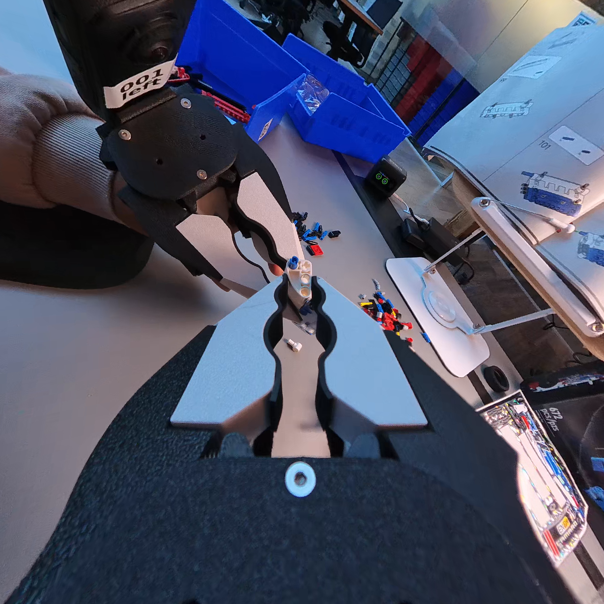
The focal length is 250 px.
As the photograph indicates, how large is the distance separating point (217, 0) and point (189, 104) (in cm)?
47.9

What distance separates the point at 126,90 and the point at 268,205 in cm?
8.8

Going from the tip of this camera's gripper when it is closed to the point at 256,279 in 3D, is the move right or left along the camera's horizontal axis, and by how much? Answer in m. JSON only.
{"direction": "left", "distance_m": 0.030}

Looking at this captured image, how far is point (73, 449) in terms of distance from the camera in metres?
0.16

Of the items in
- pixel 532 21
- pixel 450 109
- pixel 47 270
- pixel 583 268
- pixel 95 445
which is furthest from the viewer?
pixel 450 109

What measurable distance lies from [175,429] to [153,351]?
173 millimetres

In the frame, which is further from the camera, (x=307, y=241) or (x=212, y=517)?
(x=307, y=241)

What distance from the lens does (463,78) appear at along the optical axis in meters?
3.61

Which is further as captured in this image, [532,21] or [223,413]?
[532,21]

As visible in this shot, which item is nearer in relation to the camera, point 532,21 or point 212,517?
point 212,517

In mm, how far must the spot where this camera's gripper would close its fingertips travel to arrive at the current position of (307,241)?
238

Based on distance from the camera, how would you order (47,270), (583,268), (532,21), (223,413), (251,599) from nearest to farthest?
(251,599) → (223,413) → (47,270) → (583,268) → (532,21)

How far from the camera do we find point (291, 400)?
245 mm

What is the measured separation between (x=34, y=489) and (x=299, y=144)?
60.1 cm

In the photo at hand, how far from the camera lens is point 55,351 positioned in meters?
0.18

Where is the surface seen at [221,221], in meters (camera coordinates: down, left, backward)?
(-0.051, 0.050, -0.160)

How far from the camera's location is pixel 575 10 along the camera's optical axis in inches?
106.53

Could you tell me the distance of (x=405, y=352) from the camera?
3.31 inches

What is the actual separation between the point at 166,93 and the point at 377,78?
6.22m

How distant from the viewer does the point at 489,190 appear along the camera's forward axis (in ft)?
1.08

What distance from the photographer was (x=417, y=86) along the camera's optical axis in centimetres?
415.9

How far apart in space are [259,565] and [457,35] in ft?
18.28

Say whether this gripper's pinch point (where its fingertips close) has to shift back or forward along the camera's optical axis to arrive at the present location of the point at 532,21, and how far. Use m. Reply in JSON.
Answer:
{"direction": "forward", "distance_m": 2.794}

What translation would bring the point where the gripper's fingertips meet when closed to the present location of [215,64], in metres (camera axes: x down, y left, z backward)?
(-0.439, 0.166, -0.331)

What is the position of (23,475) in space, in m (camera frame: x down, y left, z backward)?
(0.100, 0.160, -0.146)

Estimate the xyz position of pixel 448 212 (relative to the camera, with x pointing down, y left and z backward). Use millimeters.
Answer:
(-1115, -1817, -3145)

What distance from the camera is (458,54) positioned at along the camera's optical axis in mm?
3570
